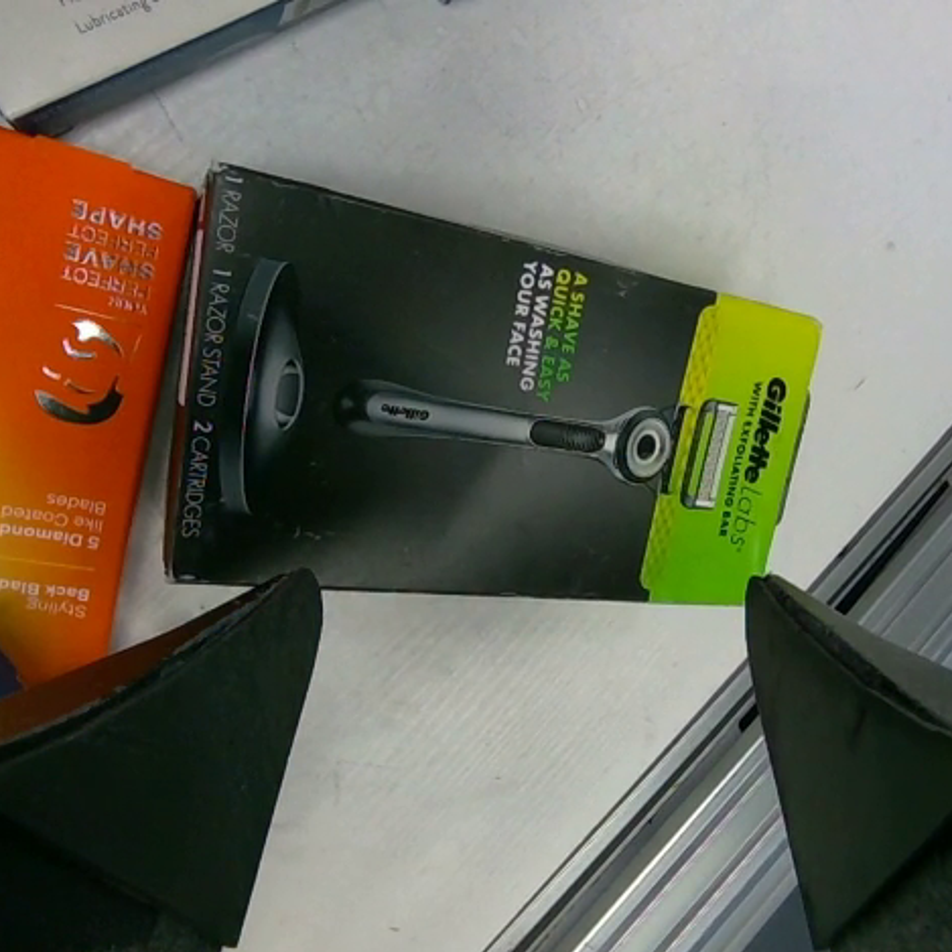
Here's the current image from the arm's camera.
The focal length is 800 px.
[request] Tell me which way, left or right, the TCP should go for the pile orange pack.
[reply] left
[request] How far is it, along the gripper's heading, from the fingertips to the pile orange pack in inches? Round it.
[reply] 3 inches
